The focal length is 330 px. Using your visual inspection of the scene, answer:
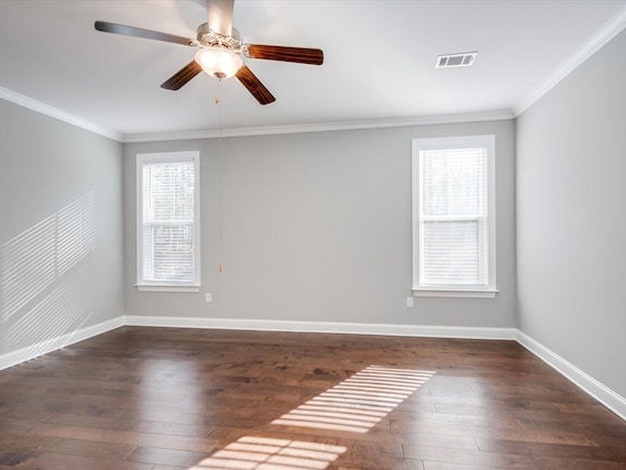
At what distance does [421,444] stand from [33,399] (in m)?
2.87

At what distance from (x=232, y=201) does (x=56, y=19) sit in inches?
98.8

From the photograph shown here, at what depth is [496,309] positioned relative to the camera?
382 cm

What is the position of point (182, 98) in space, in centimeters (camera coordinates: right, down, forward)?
(-134, -140, 344)

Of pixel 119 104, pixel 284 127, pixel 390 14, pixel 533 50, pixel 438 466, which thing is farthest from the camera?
pixel 284 127

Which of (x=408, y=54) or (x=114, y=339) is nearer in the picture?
(x=408, y=54)

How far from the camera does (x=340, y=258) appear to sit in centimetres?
418

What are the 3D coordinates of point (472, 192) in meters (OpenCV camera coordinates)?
(1.91, -0.51, 3.89)

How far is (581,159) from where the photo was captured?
2.57 meters

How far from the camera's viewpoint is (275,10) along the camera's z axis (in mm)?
2084

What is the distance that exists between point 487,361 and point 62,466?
10.9 ft

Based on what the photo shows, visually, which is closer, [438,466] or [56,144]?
[438,466]

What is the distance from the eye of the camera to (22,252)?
11.1ft

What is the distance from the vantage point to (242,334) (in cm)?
423

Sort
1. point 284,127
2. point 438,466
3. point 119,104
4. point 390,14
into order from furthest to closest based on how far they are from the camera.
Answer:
1. point 284,127
2. point 119,104
3. point 390,14
4. point 438,466

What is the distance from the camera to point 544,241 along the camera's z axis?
315 centimetres

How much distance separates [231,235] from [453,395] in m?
3.16

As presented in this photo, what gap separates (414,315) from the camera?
400 cm

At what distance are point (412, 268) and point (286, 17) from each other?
293 cm

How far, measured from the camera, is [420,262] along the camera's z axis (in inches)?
157

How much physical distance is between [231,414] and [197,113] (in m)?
3.19

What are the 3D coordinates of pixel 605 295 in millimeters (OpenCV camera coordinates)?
(2098, 434, 2307)

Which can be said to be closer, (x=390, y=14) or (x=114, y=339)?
(x=390, y=14)
